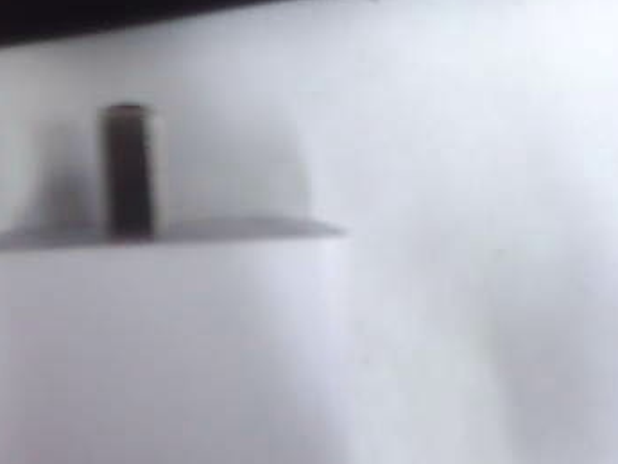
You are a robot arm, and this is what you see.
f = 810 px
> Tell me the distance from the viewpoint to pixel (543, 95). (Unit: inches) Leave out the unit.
5.0
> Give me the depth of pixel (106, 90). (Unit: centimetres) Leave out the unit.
11.7
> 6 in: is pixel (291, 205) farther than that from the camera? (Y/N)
N
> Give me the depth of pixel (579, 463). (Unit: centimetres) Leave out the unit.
13.6
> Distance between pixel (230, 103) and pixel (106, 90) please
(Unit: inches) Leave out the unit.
0.7
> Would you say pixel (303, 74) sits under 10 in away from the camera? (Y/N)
Y
